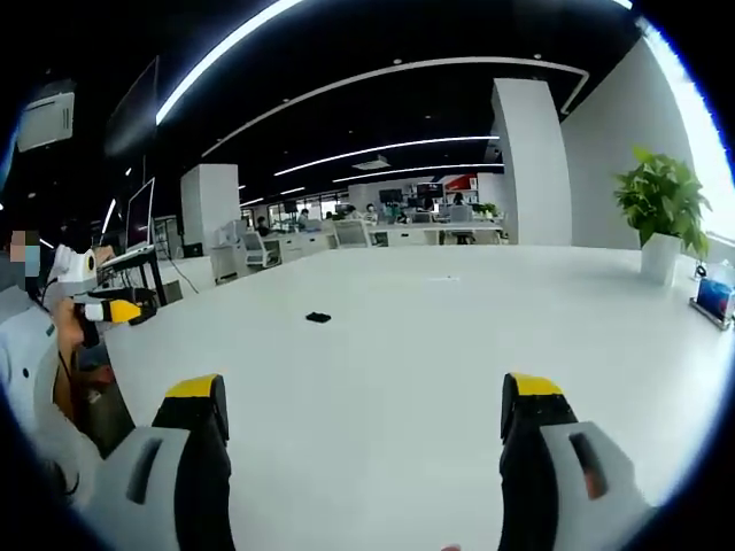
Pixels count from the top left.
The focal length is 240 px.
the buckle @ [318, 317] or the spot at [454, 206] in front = The buckle @ [318, 317]
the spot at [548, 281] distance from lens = 43.1 centimeters
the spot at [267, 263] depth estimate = 338.8 centimeters
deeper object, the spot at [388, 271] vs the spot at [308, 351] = The spot at [388, 271]
